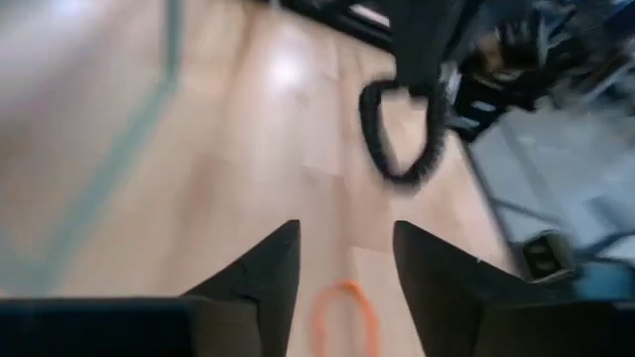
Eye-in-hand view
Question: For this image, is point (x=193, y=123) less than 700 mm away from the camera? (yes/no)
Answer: Yes

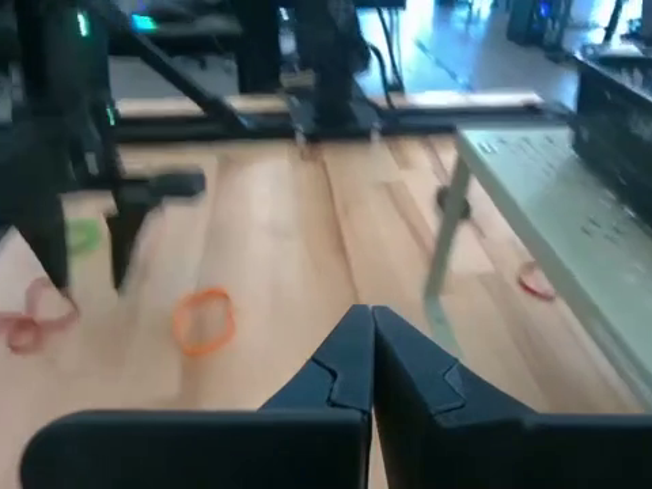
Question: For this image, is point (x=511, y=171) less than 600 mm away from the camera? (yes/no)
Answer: Yes

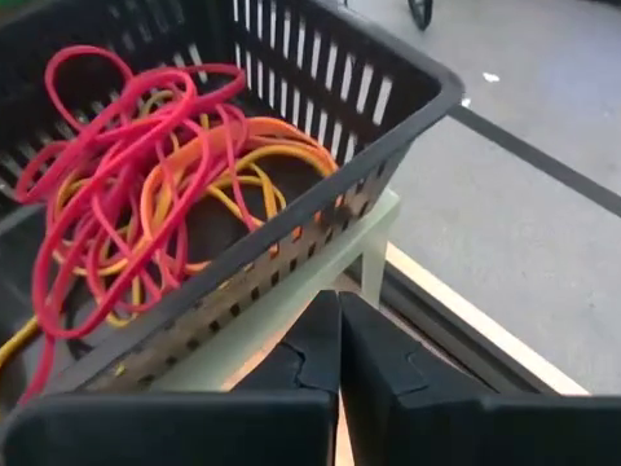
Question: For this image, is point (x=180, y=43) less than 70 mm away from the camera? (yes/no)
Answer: No

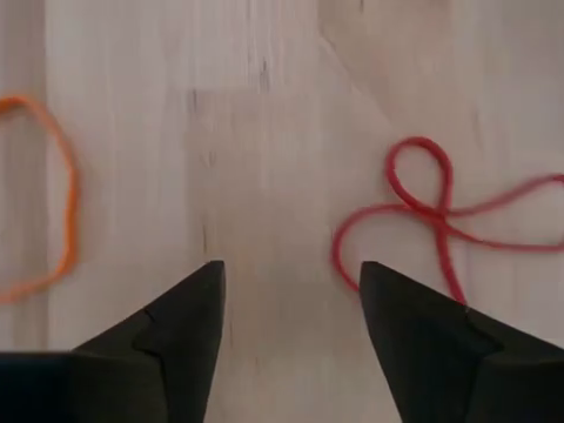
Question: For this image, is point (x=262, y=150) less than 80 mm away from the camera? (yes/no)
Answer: No

